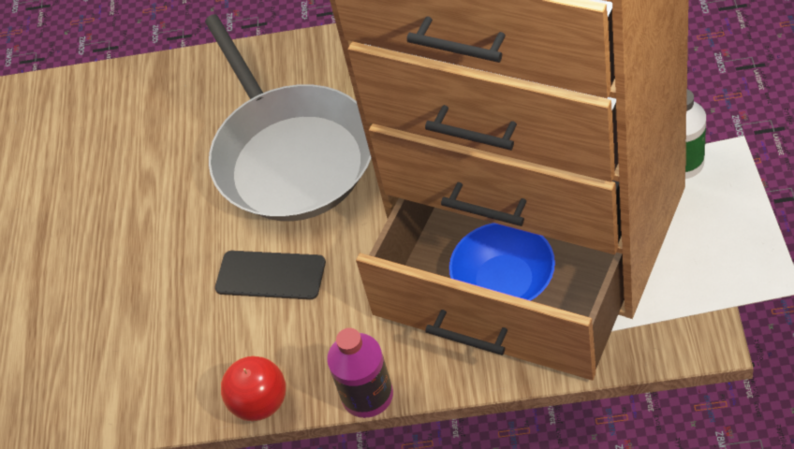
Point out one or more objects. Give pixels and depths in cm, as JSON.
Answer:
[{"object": "bottle", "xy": [360, 373], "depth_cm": 172.6}, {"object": "bowl", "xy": [504, 261], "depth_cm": 189.1}]

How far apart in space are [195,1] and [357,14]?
6.322 ft

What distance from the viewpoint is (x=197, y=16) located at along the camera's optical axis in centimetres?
336.2

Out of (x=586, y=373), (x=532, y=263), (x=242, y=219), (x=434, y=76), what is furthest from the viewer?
(x=242, y=219)

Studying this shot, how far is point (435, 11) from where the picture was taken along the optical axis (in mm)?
1482

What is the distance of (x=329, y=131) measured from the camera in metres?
2.091

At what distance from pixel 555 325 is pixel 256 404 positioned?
384mm

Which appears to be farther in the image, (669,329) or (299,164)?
(299,164)

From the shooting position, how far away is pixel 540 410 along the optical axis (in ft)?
8.575

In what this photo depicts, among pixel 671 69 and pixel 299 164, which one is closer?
pixel 671 69

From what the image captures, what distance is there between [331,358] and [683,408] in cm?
103.6

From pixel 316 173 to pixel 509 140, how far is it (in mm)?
542

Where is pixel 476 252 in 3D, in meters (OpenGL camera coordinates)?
(0.105, -0.037, -1.893)

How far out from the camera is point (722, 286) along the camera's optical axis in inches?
72.34

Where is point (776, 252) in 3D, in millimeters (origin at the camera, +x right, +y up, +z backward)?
(493, -36, -1856)

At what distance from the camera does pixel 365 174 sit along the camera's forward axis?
203.8 centimetres

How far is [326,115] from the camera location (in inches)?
82.81

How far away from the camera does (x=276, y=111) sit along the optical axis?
2.111 meters
